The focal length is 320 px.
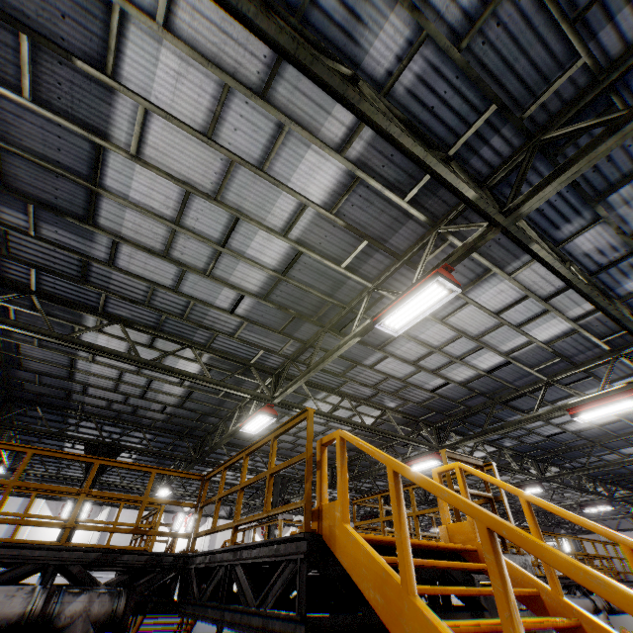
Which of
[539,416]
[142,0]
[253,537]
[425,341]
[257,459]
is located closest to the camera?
[142,0]

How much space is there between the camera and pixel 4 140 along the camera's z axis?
512 centimetres

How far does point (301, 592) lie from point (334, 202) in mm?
5522

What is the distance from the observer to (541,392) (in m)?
10.4

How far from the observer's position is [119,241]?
21.7 feet

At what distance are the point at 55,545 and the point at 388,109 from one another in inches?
329

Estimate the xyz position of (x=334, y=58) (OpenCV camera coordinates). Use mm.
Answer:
(238, -3348, 4113)

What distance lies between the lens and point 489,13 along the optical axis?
3838 millimetres

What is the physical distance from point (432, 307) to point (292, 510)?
13.2 feet

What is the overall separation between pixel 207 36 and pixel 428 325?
24.2ft

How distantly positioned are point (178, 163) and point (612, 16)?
6247 millimetres

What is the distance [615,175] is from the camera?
212 inches

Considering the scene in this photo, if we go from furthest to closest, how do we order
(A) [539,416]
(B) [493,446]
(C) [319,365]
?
(B) [493,446] > (A) [539,416] > (C) [319,365]

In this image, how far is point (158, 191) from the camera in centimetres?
573

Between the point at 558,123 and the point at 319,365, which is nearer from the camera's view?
the point at 558,123

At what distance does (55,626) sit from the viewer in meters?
4.20

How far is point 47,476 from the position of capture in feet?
56.0

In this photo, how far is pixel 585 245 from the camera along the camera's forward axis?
647 cm

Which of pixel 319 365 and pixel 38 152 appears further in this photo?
pixel 319 365

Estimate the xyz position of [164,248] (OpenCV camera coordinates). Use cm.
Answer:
(-322, -144, 672)

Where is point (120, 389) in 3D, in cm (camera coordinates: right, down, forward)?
(-723, 268, 1165)

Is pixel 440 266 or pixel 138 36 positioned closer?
pixel 138 36

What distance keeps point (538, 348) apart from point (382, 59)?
8.69 meters
